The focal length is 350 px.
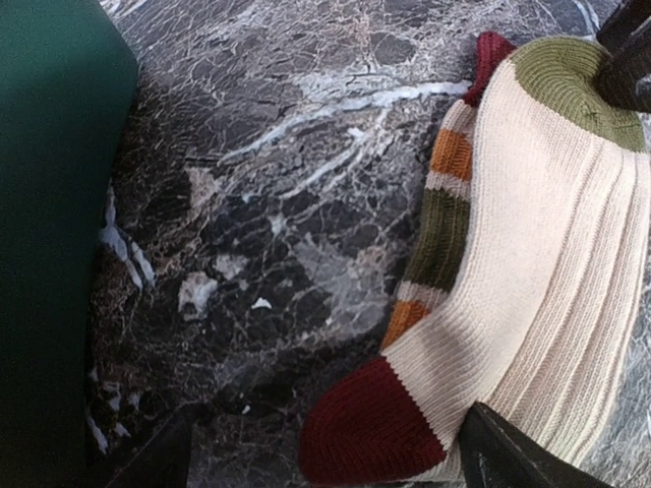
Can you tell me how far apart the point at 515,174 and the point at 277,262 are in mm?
77

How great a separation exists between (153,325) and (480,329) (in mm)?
102

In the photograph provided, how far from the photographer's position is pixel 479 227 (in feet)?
0.277

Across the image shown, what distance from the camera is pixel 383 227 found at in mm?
107

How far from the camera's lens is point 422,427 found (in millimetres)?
86

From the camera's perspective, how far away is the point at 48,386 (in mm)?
81

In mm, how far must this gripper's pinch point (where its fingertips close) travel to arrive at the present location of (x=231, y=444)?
35

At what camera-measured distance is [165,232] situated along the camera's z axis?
0.367ft

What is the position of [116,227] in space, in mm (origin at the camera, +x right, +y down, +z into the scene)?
(-73, -7, 113)

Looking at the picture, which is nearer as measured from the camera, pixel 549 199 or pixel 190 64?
pixel 549 199

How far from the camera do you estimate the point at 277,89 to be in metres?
0.115

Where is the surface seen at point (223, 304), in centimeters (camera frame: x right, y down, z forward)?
(-3.0, 1.9, 10.8)

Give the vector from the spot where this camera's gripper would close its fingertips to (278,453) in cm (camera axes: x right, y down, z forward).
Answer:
(-1.5, 1.5, 0.8)

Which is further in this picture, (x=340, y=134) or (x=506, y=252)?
(x=340, y=134)

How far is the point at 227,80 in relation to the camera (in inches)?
4.60

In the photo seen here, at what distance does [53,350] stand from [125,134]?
83 mm

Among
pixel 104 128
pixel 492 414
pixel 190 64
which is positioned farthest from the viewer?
pixel 190 64

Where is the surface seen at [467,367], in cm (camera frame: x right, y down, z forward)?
(4.1, 3.3, 8.4)

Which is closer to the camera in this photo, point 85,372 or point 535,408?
point 535,408

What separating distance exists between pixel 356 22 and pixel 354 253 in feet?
0.295

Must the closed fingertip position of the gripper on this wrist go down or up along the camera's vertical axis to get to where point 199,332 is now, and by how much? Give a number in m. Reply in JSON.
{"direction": "up", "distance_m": 0.025}

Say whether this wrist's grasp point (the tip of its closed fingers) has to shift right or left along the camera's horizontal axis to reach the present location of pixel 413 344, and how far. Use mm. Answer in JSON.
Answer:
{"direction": "right", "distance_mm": 23}

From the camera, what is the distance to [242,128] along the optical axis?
0.114 meters

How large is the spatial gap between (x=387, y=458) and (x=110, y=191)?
0.130 metres

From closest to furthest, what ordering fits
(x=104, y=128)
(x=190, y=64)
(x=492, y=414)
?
(x=492, y=414) < (x=104, y=128) < (x=190, y=64)

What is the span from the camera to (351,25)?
0.383 ft

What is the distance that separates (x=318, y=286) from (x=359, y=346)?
0.022 meters
